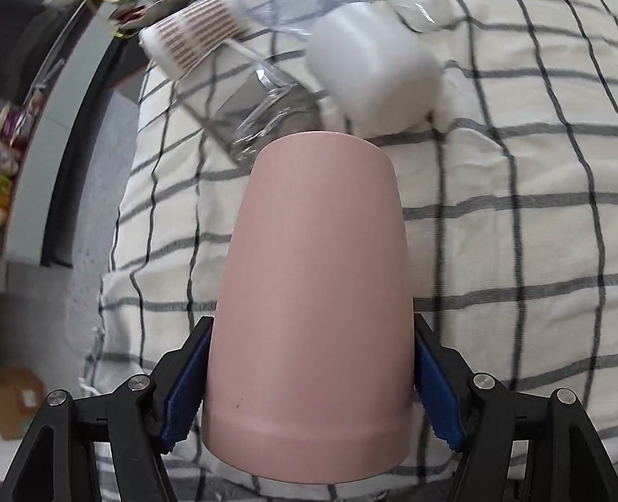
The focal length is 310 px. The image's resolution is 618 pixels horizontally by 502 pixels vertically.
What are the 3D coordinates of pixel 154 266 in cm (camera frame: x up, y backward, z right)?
(-1.4, -23.9, -13.1)

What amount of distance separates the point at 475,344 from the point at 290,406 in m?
0.119

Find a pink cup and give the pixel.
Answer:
(314, 297)

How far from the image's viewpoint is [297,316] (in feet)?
0.279

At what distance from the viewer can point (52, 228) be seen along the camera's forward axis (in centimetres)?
105.8

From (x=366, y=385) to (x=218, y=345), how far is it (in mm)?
47

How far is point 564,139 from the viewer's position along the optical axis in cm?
13.9

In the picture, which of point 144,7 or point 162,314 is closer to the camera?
point 162,314

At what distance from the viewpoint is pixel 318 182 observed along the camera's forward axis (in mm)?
98

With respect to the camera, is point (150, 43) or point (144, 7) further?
point (144, 7)

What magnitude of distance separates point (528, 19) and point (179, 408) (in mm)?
333

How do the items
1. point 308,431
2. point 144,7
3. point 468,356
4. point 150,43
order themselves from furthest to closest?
point 144,7 → point 150,43 → point 468,356 → point 308,431

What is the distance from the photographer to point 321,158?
0.101 meters

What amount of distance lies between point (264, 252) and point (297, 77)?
186 millimetres

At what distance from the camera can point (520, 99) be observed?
15.3cm

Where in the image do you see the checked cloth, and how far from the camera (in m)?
(532,207), 0.145 m

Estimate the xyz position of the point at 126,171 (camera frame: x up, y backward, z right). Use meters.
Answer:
(0.321, -1.085, -0.752)

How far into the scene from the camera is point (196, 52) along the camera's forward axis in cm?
23.8

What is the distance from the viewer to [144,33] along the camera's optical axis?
211mm
